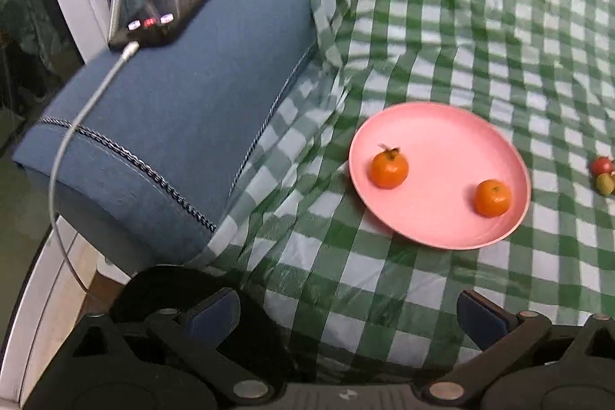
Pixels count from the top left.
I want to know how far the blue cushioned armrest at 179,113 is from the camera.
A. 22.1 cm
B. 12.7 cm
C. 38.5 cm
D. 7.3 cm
A
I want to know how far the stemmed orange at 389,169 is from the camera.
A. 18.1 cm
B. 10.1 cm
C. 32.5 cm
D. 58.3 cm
C
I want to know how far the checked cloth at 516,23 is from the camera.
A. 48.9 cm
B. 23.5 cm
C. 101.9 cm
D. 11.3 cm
A
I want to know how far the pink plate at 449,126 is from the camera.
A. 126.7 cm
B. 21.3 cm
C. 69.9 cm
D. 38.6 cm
D
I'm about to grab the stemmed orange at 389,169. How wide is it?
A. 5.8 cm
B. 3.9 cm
B
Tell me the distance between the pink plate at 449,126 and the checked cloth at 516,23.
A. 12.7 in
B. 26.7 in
A
